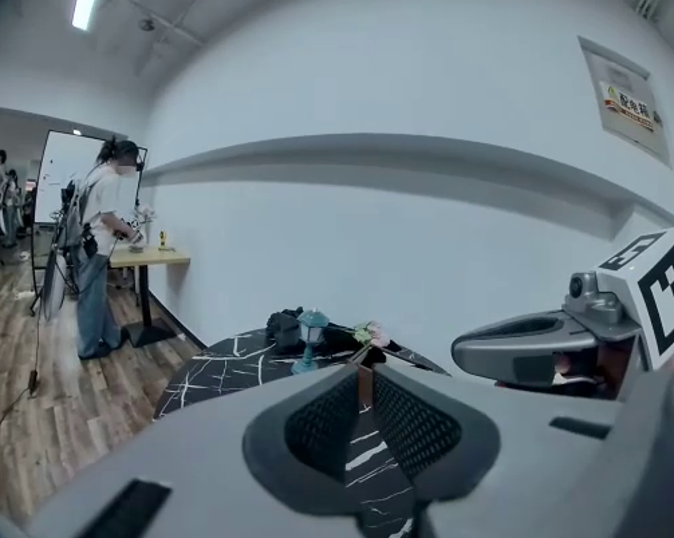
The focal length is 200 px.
Q: Give the depth of point (204, 119) relative to the camera. Answer in meters.
A: 1.14 m
Q: Do you think point (227, 299) or point (449, 391) is closer to the camera?
A: point (449, 391)
Q: the depth at point (438, 256) in meters?
A: 0.69 m
Q: What's the camera's distance to point (318, 198) in meters?
A: 0.91 m
